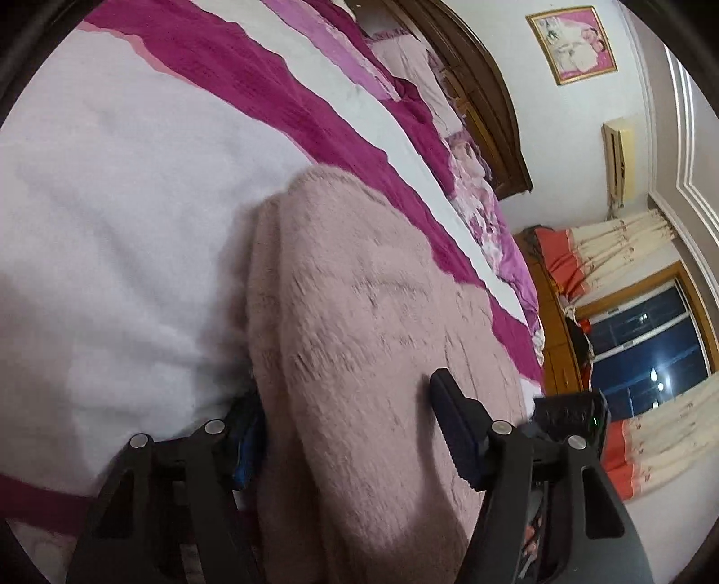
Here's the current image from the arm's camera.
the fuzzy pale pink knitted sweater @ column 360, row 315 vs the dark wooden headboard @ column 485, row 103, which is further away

the dark wooden headboard

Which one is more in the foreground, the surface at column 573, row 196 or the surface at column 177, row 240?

the surface at column 177, row 240

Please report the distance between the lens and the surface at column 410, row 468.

7.7 cm

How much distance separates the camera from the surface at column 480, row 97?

127.1 cm

